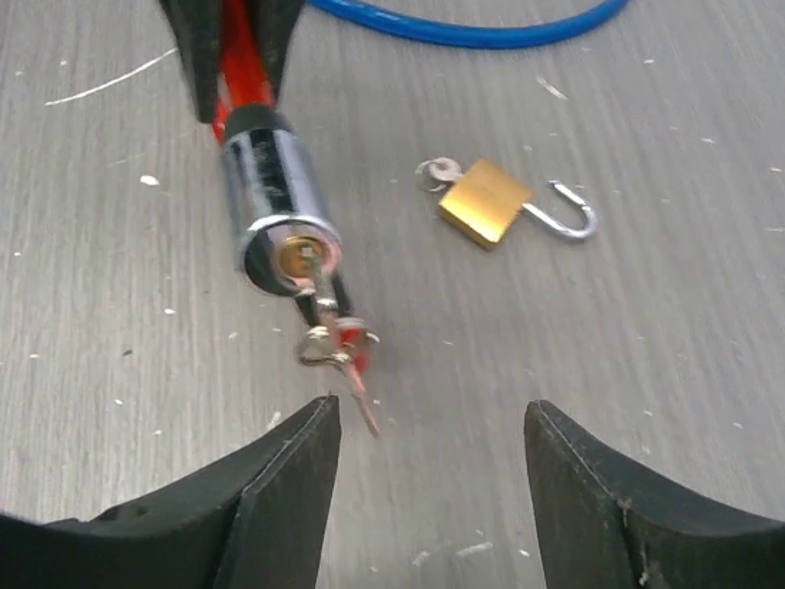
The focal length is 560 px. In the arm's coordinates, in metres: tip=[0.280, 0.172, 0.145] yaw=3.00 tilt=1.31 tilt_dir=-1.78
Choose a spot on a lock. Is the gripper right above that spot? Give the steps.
Lock: at (483, 201)
Going straight down, the gripper lands at: (361, 493)
Error right in the image ≈ 0.057 m
Error up in the image ≈ 0.164 m
Image right, in the arm's axes = (cos(yaw), sin(yaw)) = (cos(3.00), sin(3.00)) = (-0.990, 0.141)
Image up, in the arm's axes = (-sin(yaw), cos(yaw)) = (-0.141, -0.990)
Move = error right · image right + error up · image up = 0.057 · (-0.990, 0.141) + 0.164 · (-0.141, -0.990) = (-0.080, -0.154) m
Target = tip + move = (0.280, 0.172) + (-0.080, -0.154) = (0.200, 0.018) m
Distance to move = √((-0.080)² + (-0.154)²) = 0.174 m
Lined up (within 0.02 m)? 0.174 ≥ 0.02, so no
